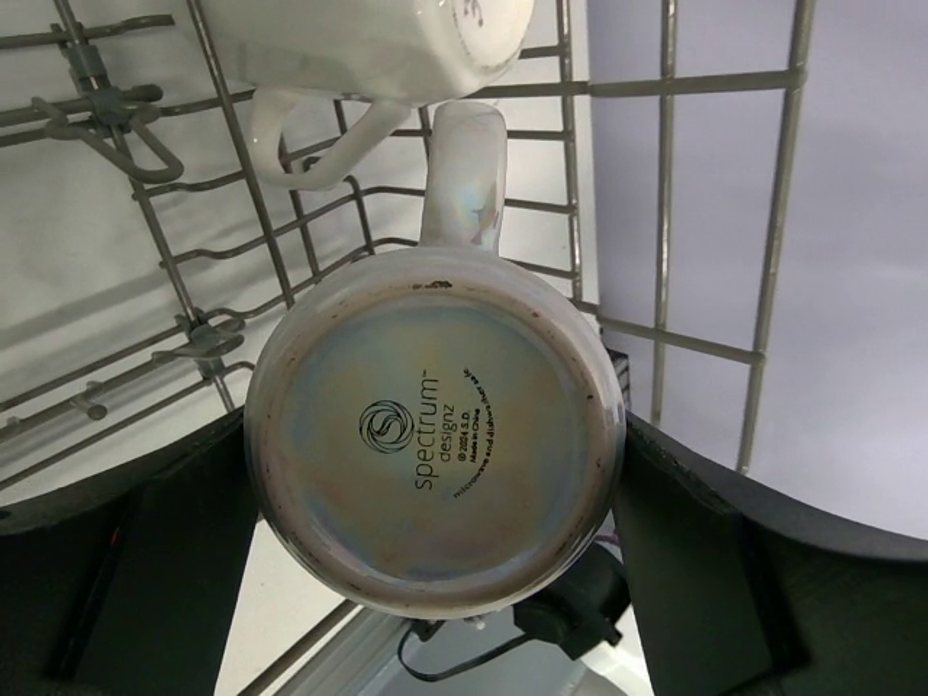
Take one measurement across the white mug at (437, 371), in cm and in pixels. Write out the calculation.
True size ~ 7.4 cm
Edge pixels: (248, 456), (576, 310)
Apparent size = sqrt((576 - 248)**2 + (456 - 310)**2) = 359 px
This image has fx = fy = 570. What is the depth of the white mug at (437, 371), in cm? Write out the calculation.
Distance from the camera = focal length * true size / apparent size = 570 * 7.4 / 359 = 11.7 cm
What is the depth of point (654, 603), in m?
0.112
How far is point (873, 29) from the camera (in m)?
0.385
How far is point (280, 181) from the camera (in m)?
0.231
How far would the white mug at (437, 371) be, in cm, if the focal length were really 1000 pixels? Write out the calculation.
Distance from the camera = focal length * true size / apparent size = 1000 * 7.4 / 359 = 20.6 cm
